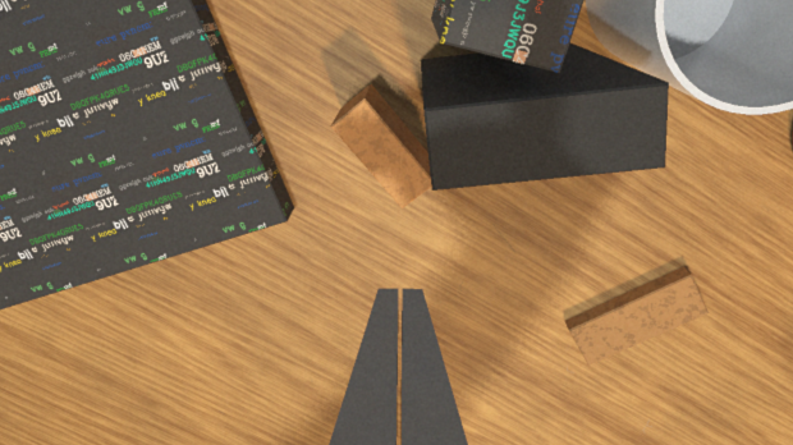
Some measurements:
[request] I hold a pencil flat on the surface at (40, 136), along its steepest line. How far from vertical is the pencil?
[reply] About 90 deg.
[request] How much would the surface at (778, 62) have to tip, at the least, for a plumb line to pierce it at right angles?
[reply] About 88 deg.
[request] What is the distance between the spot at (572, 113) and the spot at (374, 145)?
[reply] About 11cm.
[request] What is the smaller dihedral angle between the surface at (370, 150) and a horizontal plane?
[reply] About 0 deg.
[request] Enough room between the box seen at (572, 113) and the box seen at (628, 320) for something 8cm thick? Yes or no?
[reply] Yes.
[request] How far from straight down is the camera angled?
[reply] About 24 deg.
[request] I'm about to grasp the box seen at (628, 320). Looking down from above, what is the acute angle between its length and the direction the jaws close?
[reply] About 31 deg.
